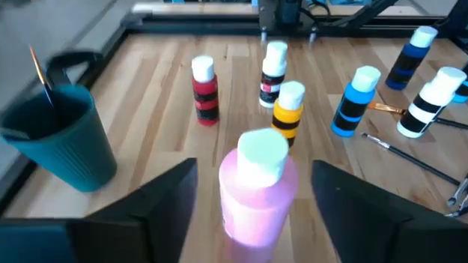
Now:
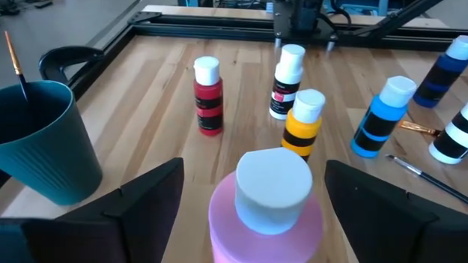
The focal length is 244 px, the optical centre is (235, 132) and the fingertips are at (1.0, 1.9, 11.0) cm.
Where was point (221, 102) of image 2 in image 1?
[216, 95]
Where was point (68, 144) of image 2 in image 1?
[92, 139]
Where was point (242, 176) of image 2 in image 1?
[245, 149]
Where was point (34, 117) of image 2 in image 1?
[58, 118]
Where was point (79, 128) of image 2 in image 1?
[98, 126]
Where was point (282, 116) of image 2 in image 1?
[270, 105]
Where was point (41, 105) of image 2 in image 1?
[63, 108]
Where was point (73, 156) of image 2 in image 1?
[96, 149]
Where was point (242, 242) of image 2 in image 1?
[247, 195]
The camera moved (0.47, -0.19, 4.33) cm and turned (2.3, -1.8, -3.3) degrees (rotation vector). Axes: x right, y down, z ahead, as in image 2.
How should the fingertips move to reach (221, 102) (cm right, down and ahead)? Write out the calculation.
In image 1: (216, 95)
Lens distortion: small
Corrected for the turn = (216, 95) rotated by (-2.3, 1.8, 3.3) degrees = (226, 104)
Shift in x = 226 - 221 = 5 px, too small to triangulate
Depth ≈ 29.3 cm
Right of the camera = (x - centre x) · depth / focal length = (221 - 235) · 29.3 / 244 = -1.7 cm
Down from the camera = (y - centre y) · depth / focal length = (102 - 132) · 29.3 / 244 = -3.6 cm
From the fingertips = (right, down, depth) - fingertips = (-1.7, -3.6, 29.3) - (1.0, 1.9, 11.0) = (-2.7, -5.5, 18.3) cm
If I closed now, would that point be between the fingertips? no
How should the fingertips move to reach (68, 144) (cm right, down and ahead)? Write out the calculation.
In image 1: (92, 139)
Lens distortion: small
Corrected for the turn = (92, 139) rotated by (-2.3, 1.8, 3.3) degrees = (101, 141)
Shift in x = 101 - 68 = 33 px
Pixels from centre = 101 - 235 = -134 px
Depth = (focal length · move right - pixels from centre · move ahead) / shift = (244 · 0.47 - (-134) · 4.33) / 33 = (114.68 - (-580.22)) / 33 = 694.9 / 33 = 21.1 cm
Right of the camera ≈ -14.6 cm
Down from the camera ≈ 1.0 cm
From the fingertips = (right, down, depth) - fingertips = (-14.6, 1.0, 21.1) - (1.0, 1.9, 11.0) = (-15.6, -0.9, 10.1) cm
If I closed now, would that point be between the fingertips? no
